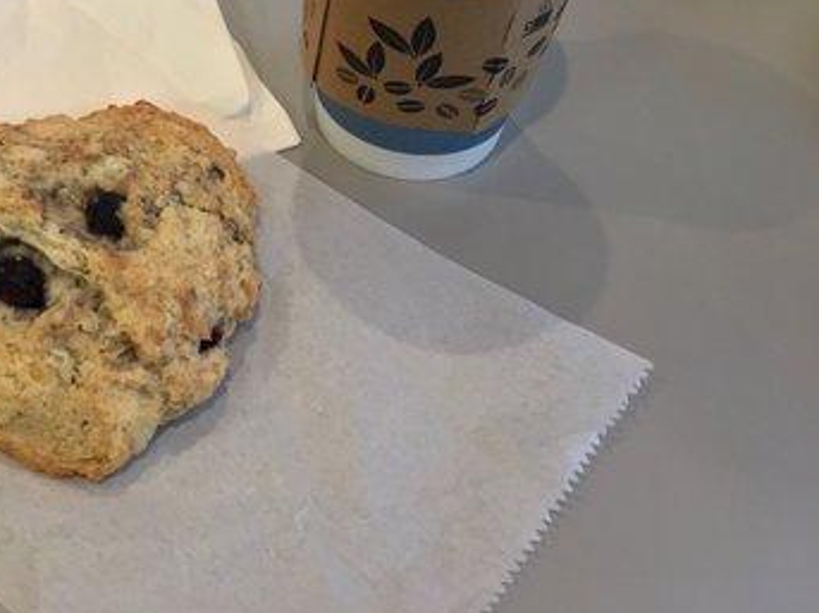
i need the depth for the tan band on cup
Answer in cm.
roughly 44 cm

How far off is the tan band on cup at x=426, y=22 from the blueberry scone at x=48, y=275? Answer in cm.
roughly 12 cm

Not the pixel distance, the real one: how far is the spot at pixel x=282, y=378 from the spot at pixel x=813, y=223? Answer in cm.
roughly 16 cm

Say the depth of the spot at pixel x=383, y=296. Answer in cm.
roughly 46 cm

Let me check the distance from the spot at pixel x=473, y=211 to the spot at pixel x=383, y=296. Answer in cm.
roughly 4 cm

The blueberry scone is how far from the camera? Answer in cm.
roughly 44 cm

